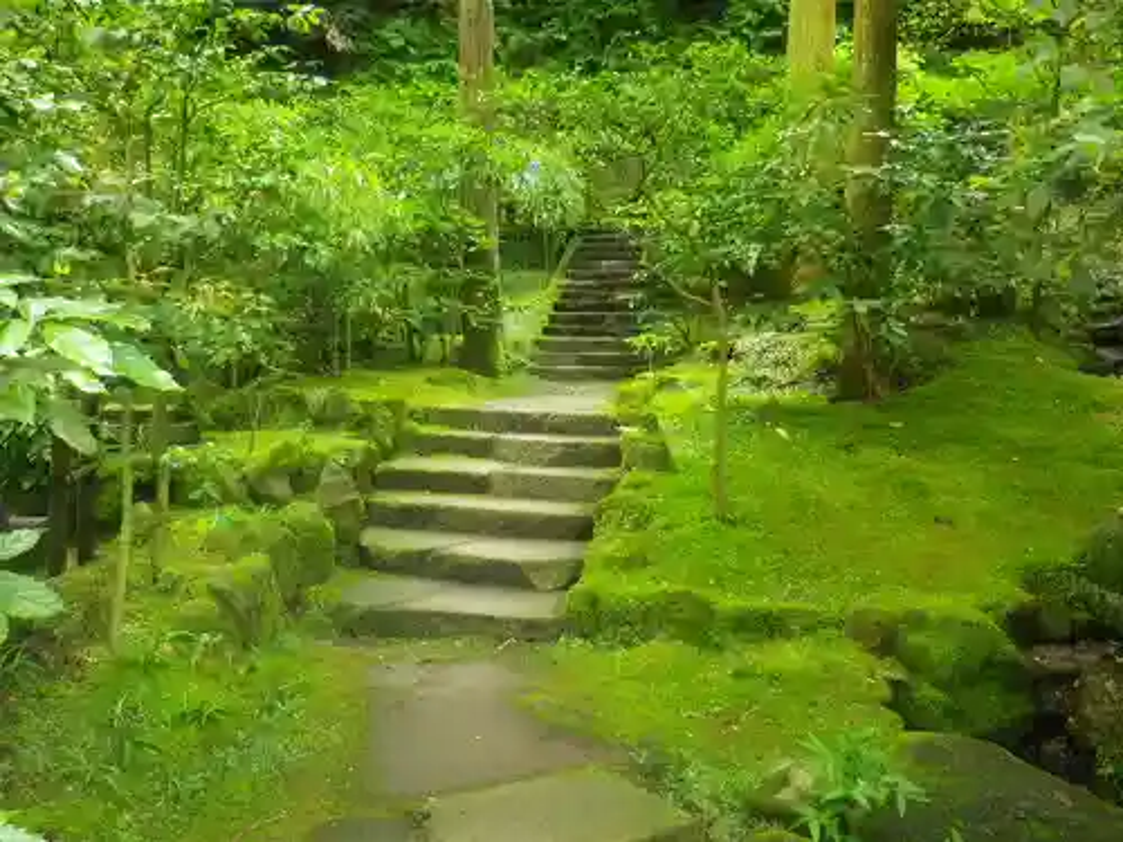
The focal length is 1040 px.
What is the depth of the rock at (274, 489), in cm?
639.1
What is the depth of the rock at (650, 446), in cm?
674.6
